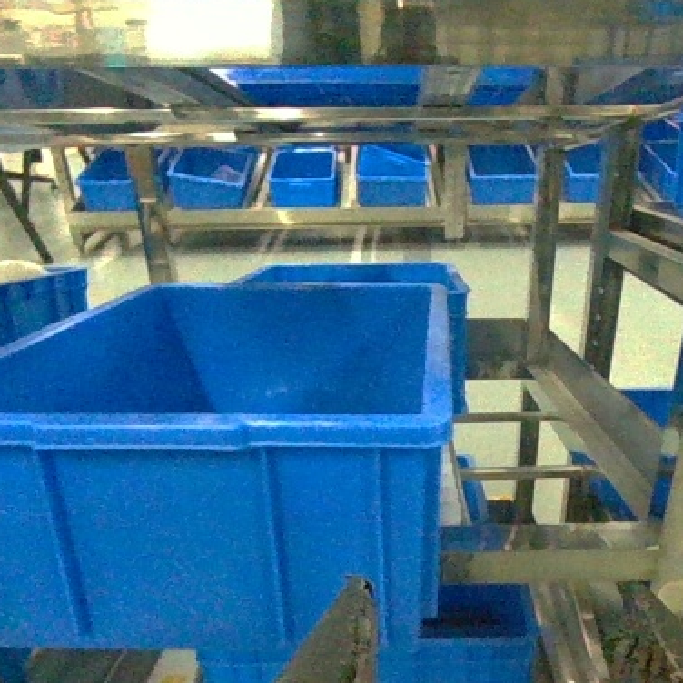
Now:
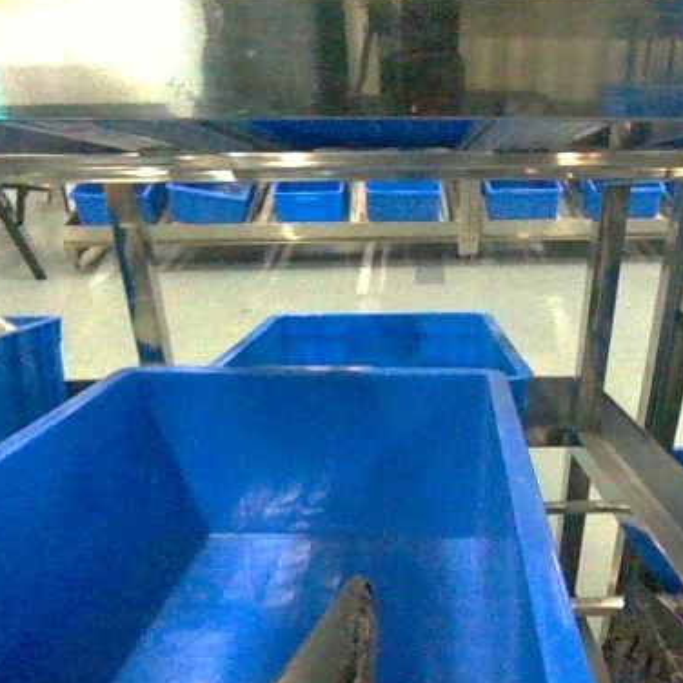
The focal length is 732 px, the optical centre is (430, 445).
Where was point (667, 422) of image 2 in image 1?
[603, 353]
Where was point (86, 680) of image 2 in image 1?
hidden
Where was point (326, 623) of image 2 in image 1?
on the gripper
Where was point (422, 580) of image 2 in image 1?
hidden
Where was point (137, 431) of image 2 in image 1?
[158, 332]
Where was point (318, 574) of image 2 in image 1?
hidden
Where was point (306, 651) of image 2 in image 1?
on the gripper
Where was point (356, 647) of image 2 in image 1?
on the gripper
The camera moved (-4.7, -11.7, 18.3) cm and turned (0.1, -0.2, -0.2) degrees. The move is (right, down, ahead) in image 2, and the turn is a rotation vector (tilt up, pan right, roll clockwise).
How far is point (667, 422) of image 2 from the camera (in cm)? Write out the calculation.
Match in image 1: (603, 353)
Lens distortion: small
Corrected for the turn = (603, 353) rotated by (-0.1, 0.2, 0.2) degrees = (606, 355)
Shift in y = 355 − 422 = -67 px
Pixels from centre = 355 − 445 = -90 px
Depth = (focal length × move down − pixels from centre × move ahead) / shift = (732 × (-11.7) − (-90) × 18.3) / (-67) = (-8564.4 − (-1647)) / (-67) = -6917.4 / (-67) = 103.2 cm
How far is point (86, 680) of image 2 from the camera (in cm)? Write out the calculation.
Match in image 1: hidden, so can't triangulate
Depth ≈ 51.4 cm
